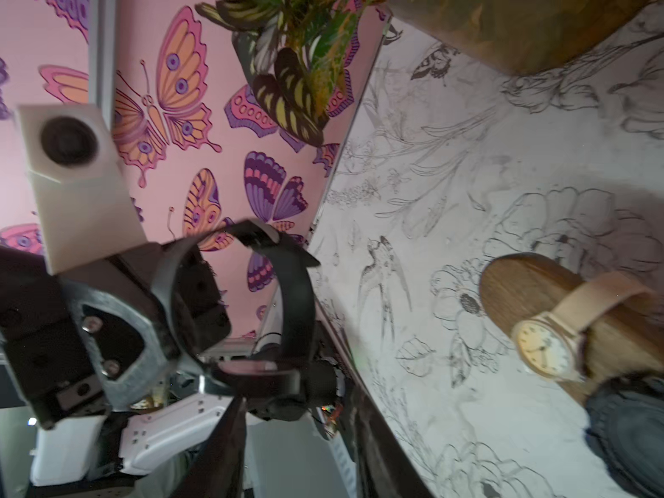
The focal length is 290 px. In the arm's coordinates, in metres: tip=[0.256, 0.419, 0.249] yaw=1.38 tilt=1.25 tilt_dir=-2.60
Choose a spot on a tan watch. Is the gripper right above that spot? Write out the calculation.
Tan watch: pixel (547, 336)
Where the gripper would land: (553, 390)
Error right in the image ≈ 0.009 m (as if seen from straight overhead; perspective puts the point's pixel left of the landing spot)
Error up in the image ≈ 0.026 m
Image right, in the arm's axes = (cos(yaw), sin(yaw)) = (cos(1.38), sin(1.38)) = (0.190, 0.982)
Image up, in the arm's axes = (-sin(yaw), cos(yaw)) = (-0.982, 0.190)
Move = error right × image right + error up × image up = 0.009 × (0.190, 0.982) + 0.026 × (-0.982, 0.190) = (-0.024, 0.014) m
New position = tip + move = (0.256, 0.419) + (-0.024, 0.014) = (0.232, 0.433) m
Distance to move = √((-0.024)² + 0.014²) = 0.028 m
Lined up (within 0.02 m)? 0.028 ≥ 0.02, so no
